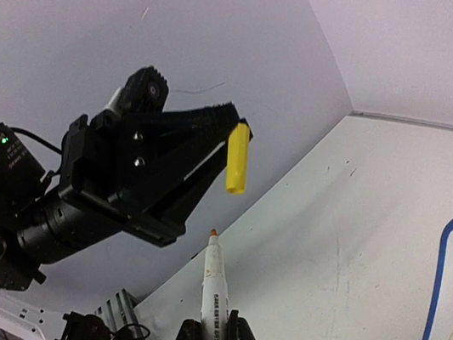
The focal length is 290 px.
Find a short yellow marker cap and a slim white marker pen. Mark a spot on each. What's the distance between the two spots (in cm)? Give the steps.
Short yellow marker cap: at (238, 158), depth ≈ 15.9 cm
Slim white marker pen: at (212, 277), depth ≈ 11.0 cm
Offset across the image ≈ 5.2 cm
Depth offset = 15.9 − 11.0 = 4.9 cm
Total distance = √(offset across the image² + depth offset²) = √(5.2² + 4.9²) = 7.1 cm
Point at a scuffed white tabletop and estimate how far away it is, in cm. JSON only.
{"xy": [347, 235], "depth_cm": 44.3}
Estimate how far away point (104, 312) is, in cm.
57.2
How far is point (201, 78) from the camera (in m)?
0.55
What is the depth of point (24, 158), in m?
0.19
